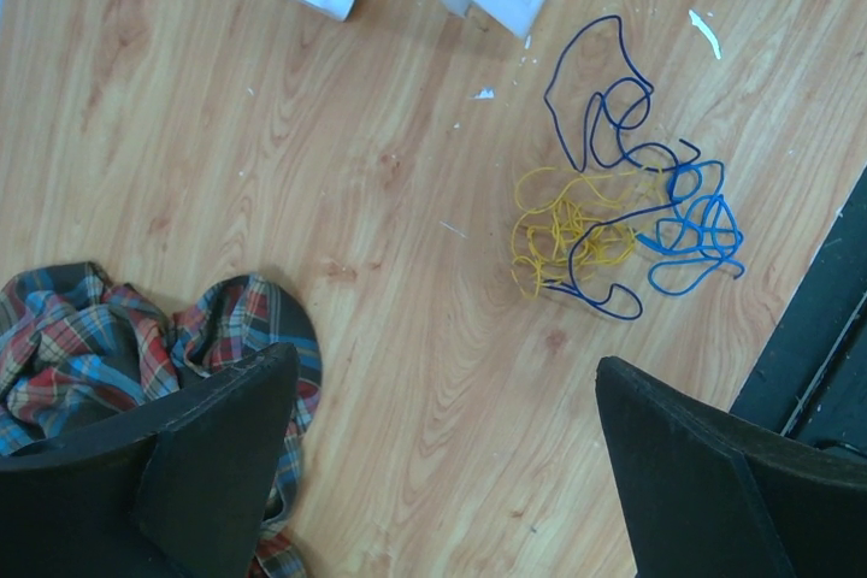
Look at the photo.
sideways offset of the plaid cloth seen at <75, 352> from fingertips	left 30.5 centimetres
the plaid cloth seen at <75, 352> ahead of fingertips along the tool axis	14.5 centimetres
